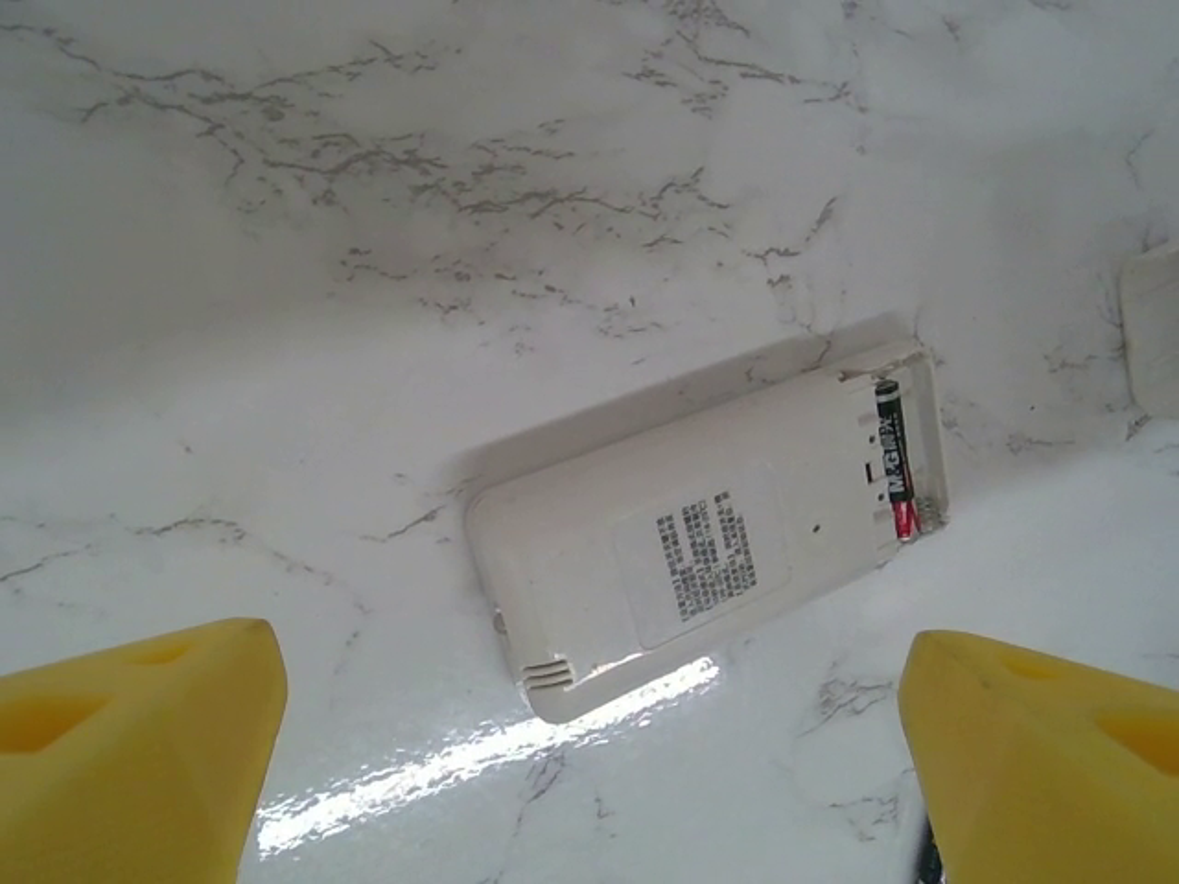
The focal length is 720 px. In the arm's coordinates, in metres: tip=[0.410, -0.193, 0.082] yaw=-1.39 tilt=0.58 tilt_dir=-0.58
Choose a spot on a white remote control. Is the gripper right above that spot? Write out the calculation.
White remote control: pixel (710, 544)
Where the gripper would land: (481, 555)
Error right in the picture ≈ 0.050 m
Error up in the picture ≈ 0.000 m
Picture right, in the arm's axes = (cos(yaw), sin(yaw)) = (cos(-1.39), sin(-1.39)) = (0.180, -0.984)
Picture up, in the arm's axes = (-sin(yaw), cos(yaw)) = (0.984, 0.180)
Move = error right · picture right + error up · picture up = 0.050 · (0.180, -0.984) + 0.000 · (0.984, 0.180) = (0.009, -0.049) m
New position = tip + move = (0.410, -0.193) + (0.009, -0.049) = (0.419, -0.242) m
Length of the move = √(0.009² + (-0.049)²) = 0.050 m
Lined up (within 0.02 m)? 0.050 ≥ 0.02, so no
